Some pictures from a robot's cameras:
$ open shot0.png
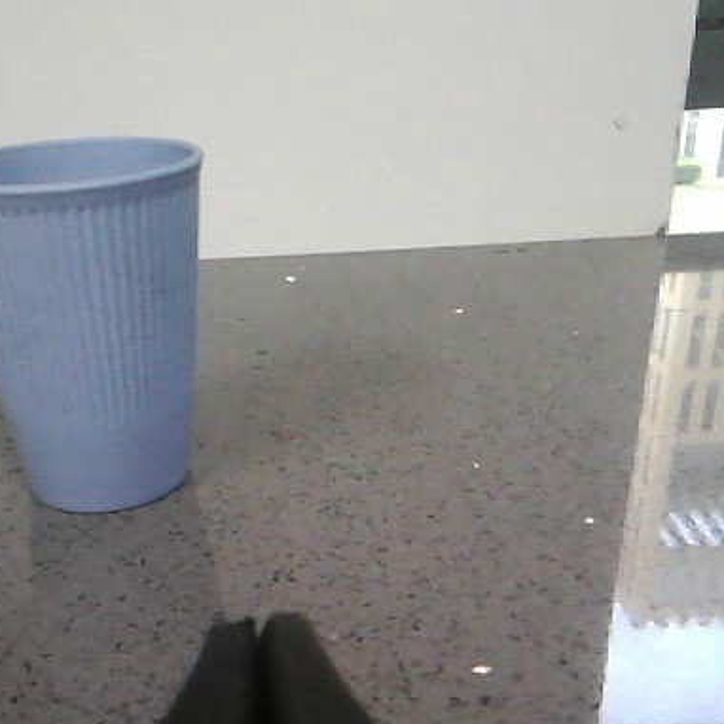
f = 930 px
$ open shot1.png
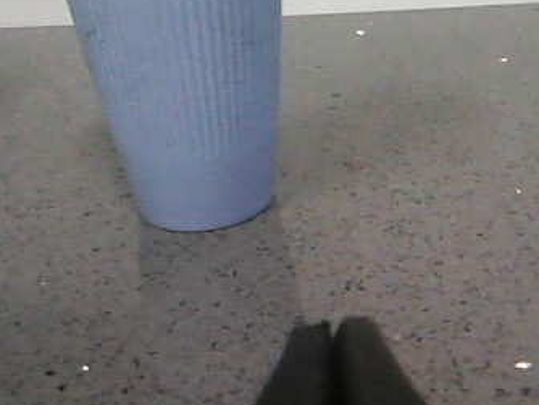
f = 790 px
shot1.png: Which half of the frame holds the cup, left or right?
Left
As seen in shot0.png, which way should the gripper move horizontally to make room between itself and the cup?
Right
